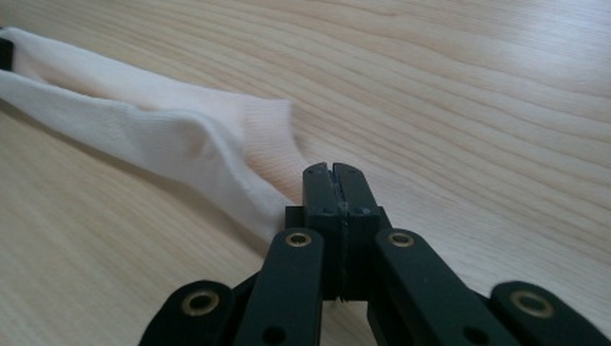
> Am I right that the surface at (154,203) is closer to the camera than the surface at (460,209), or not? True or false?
false
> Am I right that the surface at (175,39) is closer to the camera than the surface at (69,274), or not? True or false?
false
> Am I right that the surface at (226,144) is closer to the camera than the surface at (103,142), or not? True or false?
true
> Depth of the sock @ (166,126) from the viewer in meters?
0.126
